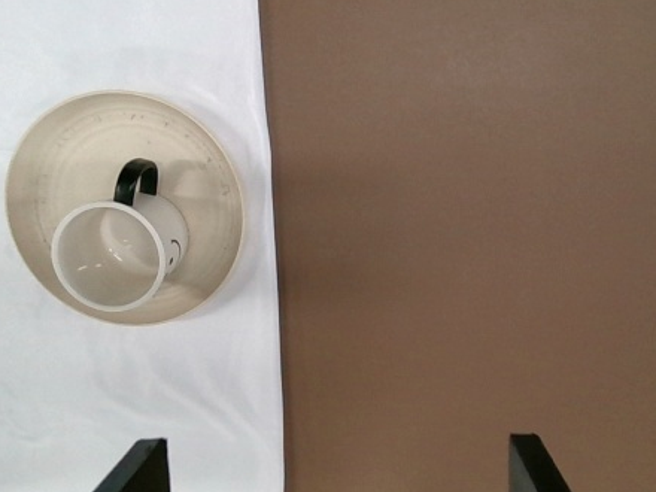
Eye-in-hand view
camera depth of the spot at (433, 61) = 53.6 cm
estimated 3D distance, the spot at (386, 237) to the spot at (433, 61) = 17.6 cm
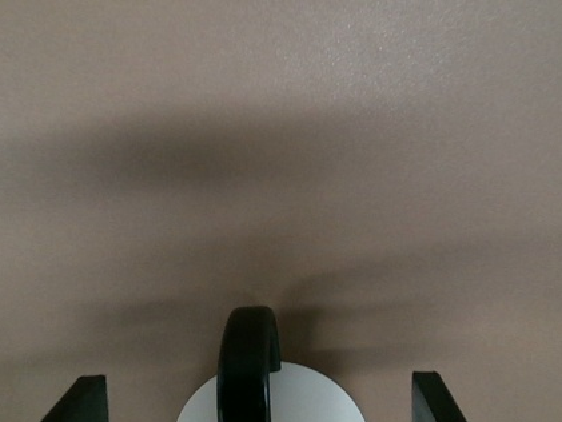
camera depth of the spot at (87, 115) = 21.1 cm
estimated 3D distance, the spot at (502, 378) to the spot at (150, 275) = 16.2 cm
